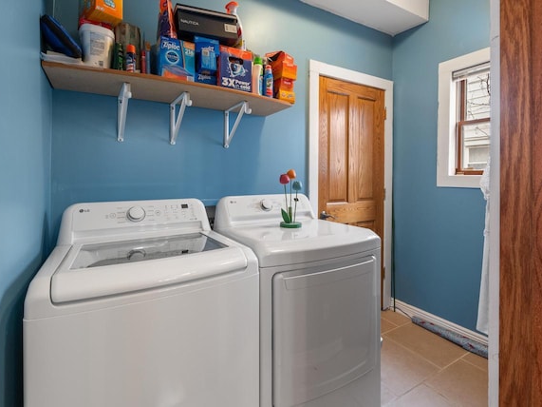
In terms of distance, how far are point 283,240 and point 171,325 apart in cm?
57

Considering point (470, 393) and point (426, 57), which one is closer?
point (470, 393)

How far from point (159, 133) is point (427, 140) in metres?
2.17

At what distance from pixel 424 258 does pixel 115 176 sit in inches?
99.0

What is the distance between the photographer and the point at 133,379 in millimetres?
869

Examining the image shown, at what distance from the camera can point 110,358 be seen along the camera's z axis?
0.84 m

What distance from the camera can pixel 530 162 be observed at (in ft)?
1.82

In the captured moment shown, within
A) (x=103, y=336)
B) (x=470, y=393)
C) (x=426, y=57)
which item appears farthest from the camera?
(x=426, y=57)

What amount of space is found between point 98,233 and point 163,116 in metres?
0.76

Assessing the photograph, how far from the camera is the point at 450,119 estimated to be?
2.47 m

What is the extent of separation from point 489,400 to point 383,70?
9.06 feet

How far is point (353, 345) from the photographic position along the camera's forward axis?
136 centimetres

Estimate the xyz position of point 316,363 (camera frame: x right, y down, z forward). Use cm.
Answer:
(19, 66, 126)

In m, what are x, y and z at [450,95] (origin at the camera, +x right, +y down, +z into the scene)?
(1.43, -0.86, 2.46)

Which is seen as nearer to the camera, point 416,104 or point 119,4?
point 119,4

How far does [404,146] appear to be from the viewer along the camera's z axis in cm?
281

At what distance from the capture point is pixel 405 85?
2776mm

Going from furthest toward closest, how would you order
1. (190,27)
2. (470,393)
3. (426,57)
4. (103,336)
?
(426,57), (470,393), (190,27), (103,336)

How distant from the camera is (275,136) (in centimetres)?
217

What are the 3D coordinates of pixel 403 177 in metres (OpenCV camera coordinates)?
(1.22, -0.24, 2.83)

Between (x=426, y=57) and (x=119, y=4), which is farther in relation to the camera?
(x=426, y=57)

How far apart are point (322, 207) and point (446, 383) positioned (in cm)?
138

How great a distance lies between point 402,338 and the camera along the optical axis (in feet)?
7.95
